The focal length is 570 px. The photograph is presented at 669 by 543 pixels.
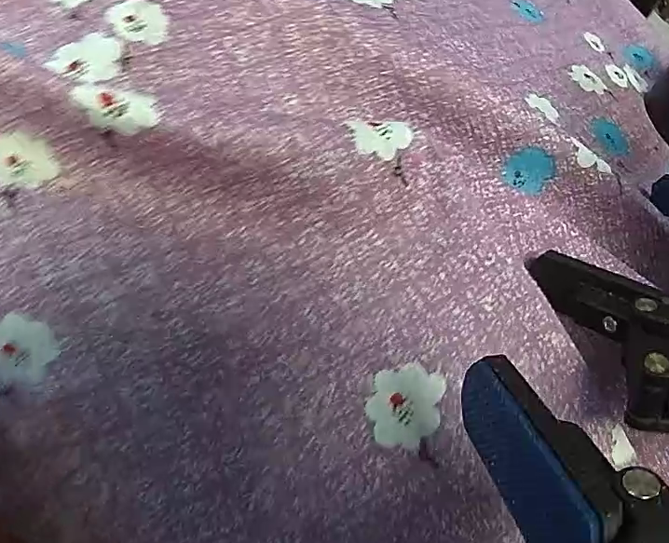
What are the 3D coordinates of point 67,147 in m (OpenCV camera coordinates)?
(-0.072, -0.033, 0.141)

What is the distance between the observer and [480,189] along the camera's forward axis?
183 mm

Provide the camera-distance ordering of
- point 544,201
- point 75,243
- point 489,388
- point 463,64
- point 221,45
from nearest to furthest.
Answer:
point 489,388, point 75,243, point 221,45, point 544,201, point 463,64

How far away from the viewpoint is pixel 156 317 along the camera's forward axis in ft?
0.45

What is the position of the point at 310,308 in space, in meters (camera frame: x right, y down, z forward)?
(-0.006, 0.010, 0.154)

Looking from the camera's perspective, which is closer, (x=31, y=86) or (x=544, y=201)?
(x=31, y=86)

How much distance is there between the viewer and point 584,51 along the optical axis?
0.966 feet

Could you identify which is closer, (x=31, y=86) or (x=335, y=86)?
(x=31, y=86)

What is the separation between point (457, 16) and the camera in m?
0.26

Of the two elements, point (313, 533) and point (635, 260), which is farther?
point (635, 260)

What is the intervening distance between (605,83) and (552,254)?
0.535ft

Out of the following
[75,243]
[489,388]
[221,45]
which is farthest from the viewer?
[221,45]

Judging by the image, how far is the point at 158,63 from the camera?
0.15 meters

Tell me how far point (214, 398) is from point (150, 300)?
2.9 cm

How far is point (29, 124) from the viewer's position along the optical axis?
136mm

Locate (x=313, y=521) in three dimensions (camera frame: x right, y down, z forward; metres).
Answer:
(-0.003, 0.059, 0.127)

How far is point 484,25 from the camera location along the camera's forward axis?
0.26m

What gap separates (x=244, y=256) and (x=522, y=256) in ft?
0.30

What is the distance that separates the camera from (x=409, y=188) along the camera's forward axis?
0.17m

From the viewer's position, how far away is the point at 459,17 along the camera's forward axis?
25.9 centimetres

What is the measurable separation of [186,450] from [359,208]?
8.0 cm

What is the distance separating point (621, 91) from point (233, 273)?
0.26 m

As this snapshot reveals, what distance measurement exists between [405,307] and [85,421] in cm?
9.1
